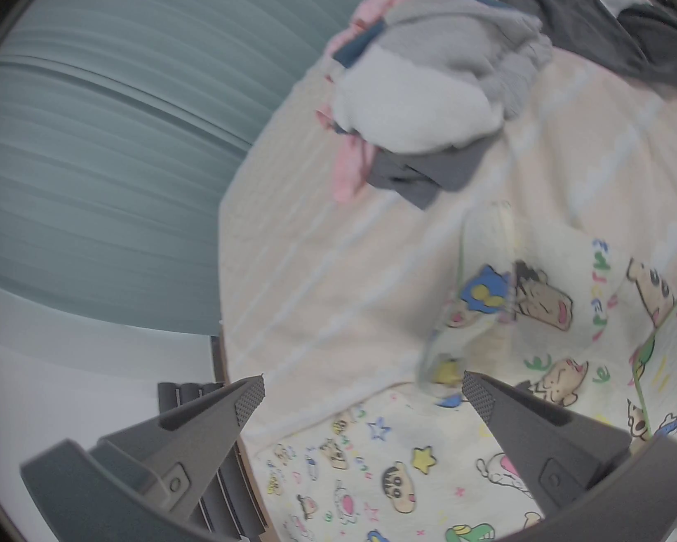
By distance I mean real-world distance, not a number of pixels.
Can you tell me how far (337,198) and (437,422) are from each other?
0.280 m

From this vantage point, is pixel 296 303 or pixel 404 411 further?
pixel 296 303

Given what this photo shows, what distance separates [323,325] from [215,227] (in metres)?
1.321

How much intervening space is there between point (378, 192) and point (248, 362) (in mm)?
388

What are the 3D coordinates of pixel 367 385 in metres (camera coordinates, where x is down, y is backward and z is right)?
(0.112, -0.191, 0.027)

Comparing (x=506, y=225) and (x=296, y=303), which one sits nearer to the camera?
(x=506, y=225)

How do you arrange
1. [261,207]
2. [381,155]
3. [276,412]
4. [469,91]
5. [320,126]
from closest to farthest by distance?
[469,91] < [381,155] < [276,412] < [320,126] < [261,207]

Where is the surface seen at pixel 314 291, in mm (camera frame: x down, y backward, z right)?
(28, -282, -32)

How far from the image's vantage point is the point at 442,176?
0.547 ft

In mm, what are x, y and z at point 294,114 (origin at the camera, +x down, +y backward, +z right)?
(-459, -539, -139)

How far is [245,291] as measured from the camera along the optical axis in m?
0.464

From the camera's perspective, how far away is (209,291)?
62.43 inches

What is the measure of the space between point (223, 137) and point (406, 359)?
1.220m

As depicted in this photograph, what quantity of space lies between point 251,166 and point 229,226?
230 mm

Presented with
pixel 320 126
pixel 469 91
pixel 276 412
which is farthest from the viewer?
pixel 320 126

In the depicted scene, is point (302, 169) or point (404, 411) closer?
point (404, 411)

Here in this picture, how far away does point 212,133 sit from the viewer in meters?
0.859

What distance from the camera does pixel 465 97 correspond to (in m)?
0.113

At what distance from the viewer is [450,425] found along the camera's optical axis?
125 mm

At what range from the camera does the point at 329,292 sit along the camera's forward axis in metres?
0.261

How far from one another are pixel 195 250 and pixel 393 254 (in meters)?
1.512

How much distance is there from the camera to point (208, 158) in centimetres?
95.4

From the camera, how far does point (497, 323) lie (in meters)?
0.116
